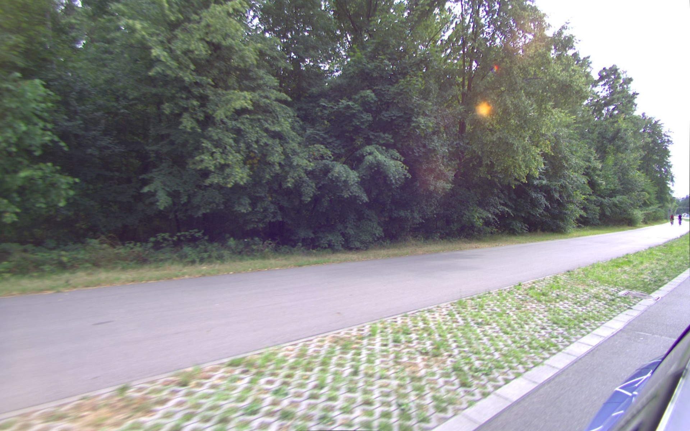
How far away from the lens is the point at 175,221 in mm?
11879

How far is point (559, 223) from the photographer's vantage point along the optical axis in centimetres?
2357

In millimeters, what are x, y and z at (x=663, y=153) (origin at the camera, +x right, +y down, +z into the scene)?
(58494, -10041, 64473)

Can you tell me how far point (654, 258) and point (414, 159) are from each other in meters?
8.29

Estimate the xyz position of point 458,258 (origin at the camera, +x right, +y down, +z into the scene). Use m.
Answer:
(3.43, 1.32, 10.39)

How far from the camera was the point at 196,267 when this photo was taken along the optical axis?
763 centimetres

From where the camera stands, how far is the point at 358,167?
11.3 meters

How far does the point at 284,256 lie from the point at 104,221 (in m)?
4.72

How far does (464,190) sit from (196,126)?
1237cm

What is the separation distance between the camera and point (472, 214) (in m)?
18.6

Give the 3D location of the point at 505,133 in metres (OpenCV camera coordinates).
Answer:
(6.84, -3.11, 14.76)

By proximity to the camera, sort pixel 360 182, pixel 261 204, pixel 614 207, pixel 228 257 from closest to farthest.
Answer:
pixel 228 257 < pixel 261 204 < pixel 360 182 < pixel 614 207

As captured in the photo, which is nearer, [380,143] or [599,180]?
[380,143]

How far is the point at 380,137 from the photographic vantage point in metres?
11.7

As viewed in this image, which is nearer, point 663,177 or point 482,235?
point 482,235

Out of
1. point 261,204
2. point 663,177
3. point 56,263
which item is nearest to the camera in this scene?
point 56,263

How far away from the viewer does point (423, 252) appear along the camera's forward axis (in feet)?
37.2

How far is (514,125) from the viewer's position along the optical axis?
15.2 metres

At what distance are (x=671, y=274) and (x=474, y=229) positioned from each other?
393 inches

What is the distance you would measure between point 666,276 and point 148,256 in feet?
40.4

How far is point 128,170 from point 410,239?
36.1ft

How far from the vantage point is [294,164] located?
1019 centimetres

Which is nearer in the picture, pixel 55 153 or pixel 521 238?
pixel 55 153
